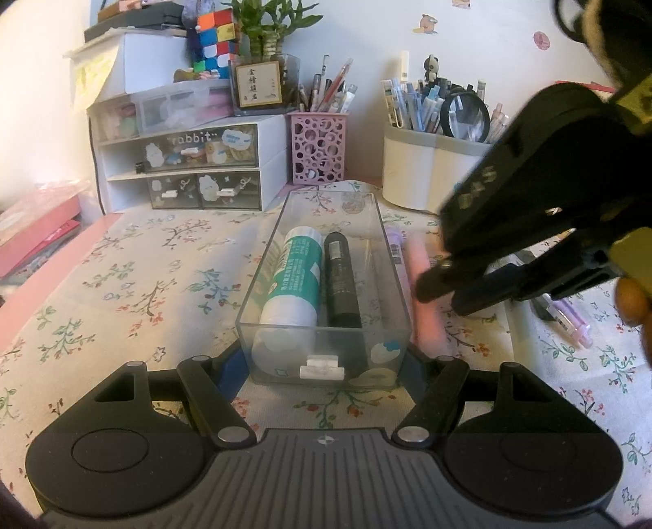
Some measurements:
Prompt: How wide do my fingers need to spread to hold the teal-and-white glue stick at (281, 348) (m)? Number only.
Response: 0.028

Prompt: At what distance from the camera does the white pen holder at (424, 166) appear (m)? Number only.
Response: 0.285

